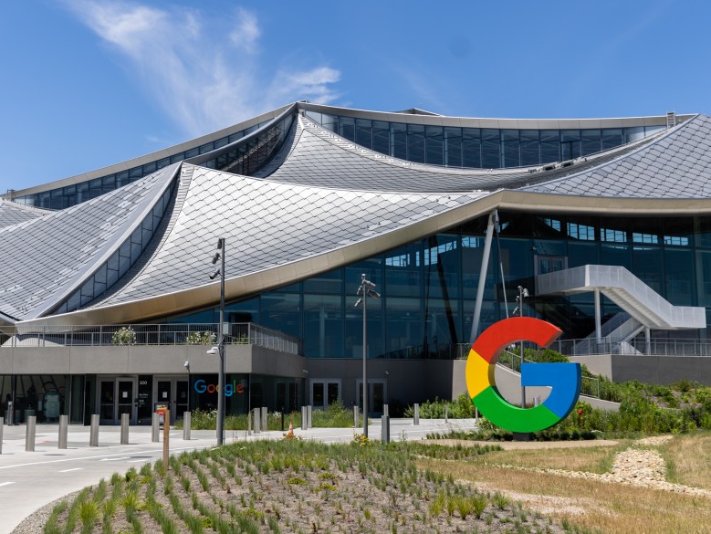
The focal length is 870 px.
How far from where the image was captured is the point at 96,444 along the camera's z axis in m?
27.7

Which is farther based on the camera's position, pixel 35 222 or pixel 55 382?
pixel 35 222

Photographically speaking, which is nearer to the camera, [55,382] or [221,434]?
[221,434]

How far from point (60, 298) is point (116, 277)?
12.4 ft

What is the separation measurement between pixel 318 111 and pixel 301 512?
58.0 meters

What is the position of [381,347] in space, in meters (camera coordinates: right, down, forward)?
(1.42, 4.30, 46.51)

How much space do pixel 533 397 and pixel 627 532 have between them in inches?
1093

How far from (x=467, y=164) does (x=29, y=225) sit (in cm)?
3249

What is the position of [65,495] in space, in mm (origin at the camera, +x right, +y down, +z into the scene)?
(-5172, 4066, 15495)

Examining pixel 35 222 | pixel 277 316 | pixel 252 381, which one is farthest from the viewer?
pixel 35 222

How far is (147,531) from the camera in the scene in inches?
455

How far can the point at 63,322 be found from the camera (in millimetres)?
39861

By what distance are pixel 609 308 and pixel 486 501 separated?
1518 inches

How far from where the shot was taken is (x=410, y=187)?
52680 millimetres

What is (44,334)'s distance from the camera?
129 feet

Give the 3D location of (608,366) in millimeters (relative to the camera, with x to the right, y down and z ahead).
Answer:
(11942, 4699, 41094)

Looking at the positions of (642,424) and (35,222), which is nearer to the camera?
(642,424)

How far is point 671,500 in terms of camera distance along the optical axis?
1471 cm

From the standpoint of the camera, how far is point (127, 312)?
40708mm

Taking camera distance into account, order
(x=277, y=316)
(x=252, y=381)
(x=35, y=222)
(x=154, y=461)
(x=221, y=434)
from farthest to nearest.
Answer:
(x=35, y=222), (x=277, y=316), (x=252, y=381), (x=221, y=434), (x=154, y=461)

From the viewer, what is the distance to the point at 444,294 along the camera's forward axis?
4826 cm

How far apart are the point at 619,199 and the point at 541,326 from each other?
23.5 metres

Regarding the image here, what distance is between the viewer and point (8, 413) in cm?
3918
